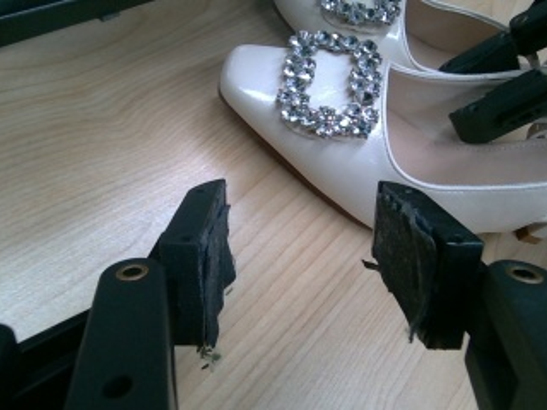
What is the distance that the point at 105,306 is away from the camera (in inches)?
2.41

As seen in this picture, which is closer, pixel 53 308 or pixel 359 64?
pixel 53 308

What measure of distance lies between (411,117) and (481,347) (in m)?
0.149

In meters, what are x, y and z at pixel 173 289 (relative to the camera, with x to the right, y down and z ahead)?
(-0.020, 0.017, 0.075)

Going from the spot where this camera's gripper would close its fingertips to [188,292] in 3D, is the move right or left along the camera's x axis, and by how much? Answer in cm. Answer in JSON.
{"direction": "left", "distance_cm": 2.5}

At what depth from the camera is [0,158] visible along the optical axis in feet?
0.432

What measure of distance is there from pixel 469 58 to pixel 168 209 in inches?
7.03

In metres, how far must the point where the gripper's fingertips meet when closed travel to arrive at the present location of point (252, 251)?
0.050

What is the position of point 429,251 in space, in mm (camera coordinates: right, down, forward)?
(32, 10, 77)

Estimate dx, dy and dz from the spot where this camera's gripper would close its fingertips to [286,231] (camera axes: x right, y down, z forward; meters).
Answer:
(-0.002, 0.010, 0.055)

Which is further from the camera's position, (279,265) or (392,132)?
(392,132)

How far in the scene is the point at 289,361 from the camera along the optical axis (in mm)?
143

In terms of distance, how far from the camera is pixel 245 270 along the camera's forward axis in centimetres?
15.1

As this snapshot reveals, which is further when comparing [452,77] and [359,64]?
[452,77]

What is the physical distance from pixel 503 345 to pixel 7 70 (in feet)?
0.610

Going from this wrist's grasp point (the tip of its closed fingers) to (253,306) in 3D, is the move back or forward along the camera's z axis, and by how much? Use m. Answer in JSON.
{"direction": "forward", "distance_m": 0.035}

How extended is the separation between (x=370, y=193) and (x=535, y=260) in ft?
0.463

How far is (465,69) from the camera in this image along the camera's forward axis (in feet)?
0.664

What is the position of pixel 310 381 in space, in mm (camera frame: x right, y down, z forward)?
(14, 68, 143)

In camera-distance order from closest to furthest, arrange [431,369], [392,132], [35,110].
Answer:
[35,110], [431,369], [392,132]

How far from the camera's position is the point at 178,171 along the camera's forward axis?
157 millimetres

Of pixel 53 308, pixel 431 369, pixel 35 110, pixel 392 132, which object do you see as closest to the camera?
pixel 53 308

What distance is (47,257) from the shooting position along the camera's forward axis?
0.125m

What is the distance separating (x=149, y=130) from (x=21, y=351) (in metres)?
0.115

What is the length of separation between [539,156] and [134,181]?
181mm

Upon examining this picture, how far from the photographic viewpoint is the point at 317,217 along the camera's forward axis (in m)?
0.176

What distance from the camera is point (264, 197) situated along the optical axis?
16.9cm
